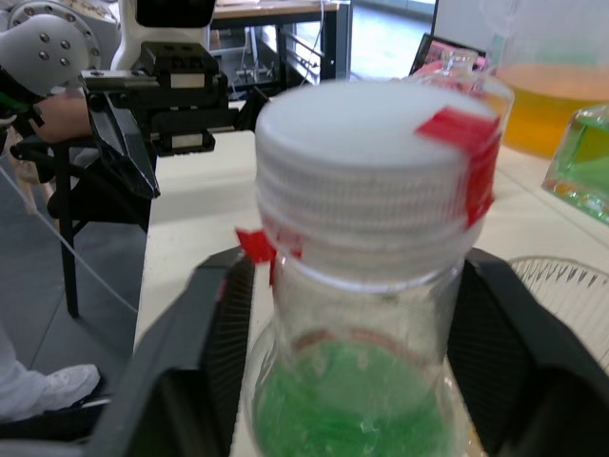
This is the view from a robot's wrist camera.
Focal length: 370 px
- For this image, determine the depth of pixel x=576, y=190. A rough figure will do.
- 36 centimetres
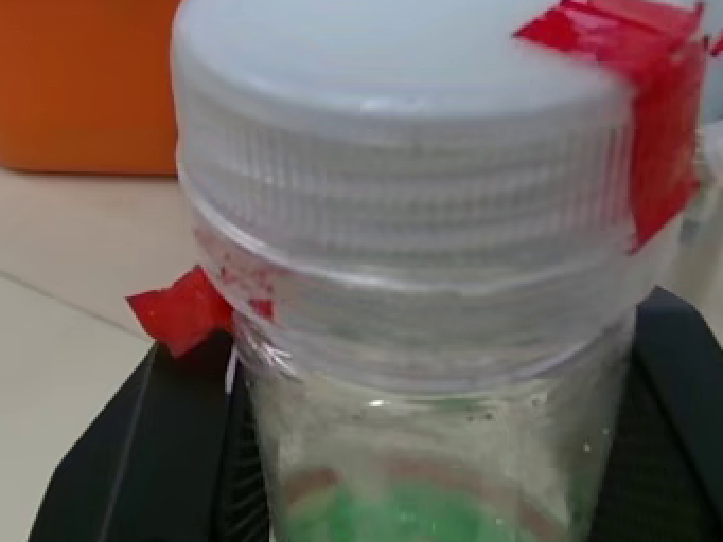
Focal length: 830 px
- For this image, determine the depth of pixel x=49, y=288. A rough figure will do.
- 34 centimetres
